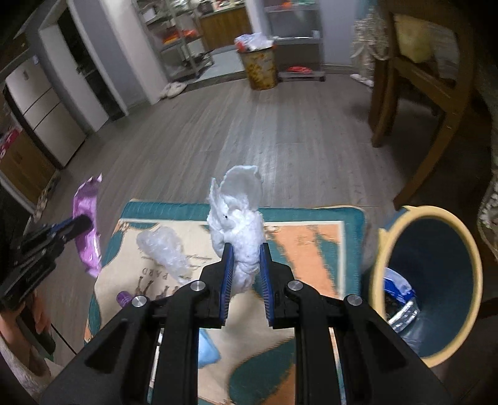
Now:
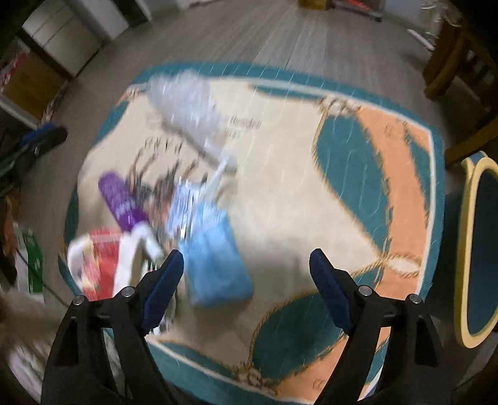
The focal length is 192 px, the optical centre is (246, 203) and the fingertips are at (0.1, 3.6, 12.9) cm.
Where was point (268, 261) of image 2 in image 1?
[226, 339]
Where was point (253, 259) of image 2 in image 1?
[216, 338]
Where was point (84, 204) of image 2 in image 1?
[105, 307]
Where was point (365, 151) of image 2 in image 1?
[280, 264]
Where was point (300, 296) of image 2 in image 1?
[249, 357]
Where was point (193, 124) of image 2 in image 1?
[169, 266]
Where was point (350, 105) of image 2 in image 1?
[270, 229]
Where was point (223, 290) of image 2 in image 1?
[201, 357]
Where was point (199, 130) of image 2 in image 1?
[174, 270]
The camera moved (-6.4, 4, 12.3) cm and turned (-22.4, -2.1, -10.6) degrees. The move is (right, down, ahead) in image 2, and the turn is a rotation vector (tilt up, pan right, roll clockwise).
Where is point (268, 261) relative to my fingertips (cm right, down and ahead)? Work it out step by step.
Match in image 1: (226, 339)
Lens distortion: too large to triangulate
Depth by eye ≈ 15.5 cm
Right of the camera ≈ 1.8 cm
Down from the camera ≈ 4.9 cm
Offset = (right, down, depth) - fingertips = (1.8, 4.9, 15.5) - (0.1, 3.6, 12.9) = (1.7, 1.3, 2.6) cm
Between the fingers? no
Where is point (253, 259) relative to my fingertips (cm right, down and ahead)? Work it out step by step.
Match in image 1: (216, 338)
Lens distortion: too large to triangulate
Depth by eye ≈ 15.8 cm
Right of the camera = (x - centre x) * depth / focal length = (253 - 246) * 15.8 / 192 = 0.6 cm
Down from the camera = (y - centre y) * depth / focal length = (259 - 203) * 15.8 / 192 = 4.6 cm
Offset = (right, down, depth) - fingertips = (0.6, 4.6, 15.8) - (0.1, 3.6, 12.9) = (0.5, 1.0, 2.9) cm
Between the fingers? no
